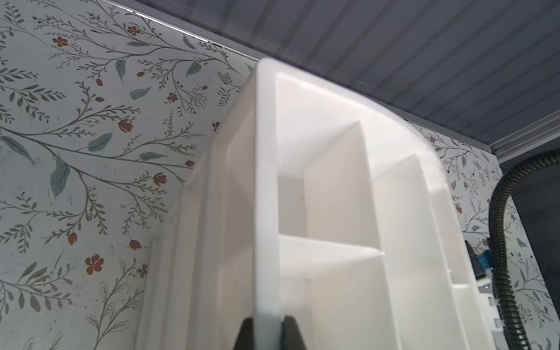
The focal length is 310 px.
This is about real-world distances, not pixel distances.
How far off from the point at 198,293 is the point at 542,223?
88.8 centimetres

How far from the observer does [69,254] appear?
0.292m

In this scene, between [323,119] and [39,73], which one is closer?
[323,119]

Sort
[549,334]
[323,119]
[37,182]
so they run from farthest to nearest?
[549,334], [37,182], [323,119]

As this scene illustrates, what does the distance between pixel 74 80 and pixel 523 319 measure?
802 millimetres

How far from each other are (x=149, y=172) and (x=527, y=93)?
30.45 inches

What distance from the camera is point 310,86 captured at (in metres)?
0.172

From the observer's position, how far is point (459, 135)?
76.4cm

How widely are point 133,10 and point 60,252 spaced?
0.328 m

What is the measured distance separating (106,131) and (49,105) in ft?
0.206

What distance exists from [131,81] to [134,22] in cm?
9.8

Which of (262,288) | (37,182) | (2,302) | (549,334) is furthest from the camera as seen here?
(549,334)

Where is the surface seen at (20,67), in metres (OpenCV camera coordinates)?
(-0.292, -0.113, 0.330)

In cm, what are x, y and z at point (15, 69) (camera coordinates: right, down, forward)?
(-29.5, -11.0, 32.6)

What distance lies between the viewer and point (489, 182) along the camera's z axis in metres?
0.741

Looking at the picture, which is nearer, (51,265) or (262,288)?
(262,288)

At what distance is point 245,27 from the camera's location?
51.8 centimetres

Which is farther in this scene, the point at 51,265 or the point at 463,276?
the point at 51,265

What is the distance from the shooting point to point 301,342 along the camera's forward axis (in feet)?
0.281

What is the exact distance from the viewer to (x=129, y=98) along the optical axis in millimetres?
381

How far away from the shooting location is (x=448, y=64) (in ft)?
1.989

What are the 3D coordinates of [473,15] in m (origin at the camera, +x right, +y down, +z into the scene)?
(0.318, -0.248, 0.514)

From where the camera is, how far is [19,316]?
260mm
